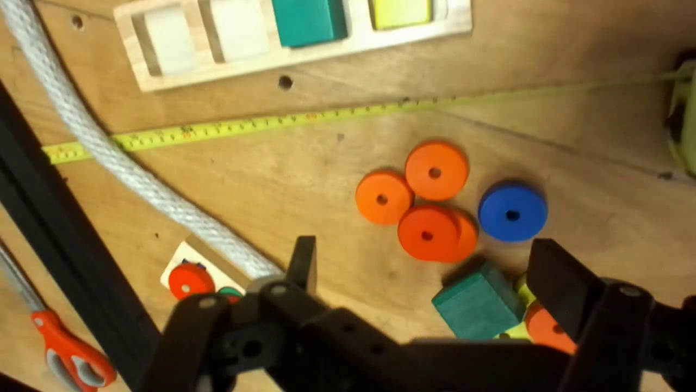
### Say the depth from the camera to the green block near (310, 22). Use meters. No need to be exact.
0.21

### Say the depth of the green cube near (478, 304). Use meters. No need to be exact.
0.24

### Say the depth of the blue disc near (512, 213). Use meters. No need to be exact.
0.23

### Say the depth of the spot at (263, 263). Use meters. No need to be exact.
0.30

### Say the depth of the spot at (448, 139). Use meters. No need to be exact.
0.24

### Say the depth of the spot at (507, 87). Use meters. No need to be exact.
0.22

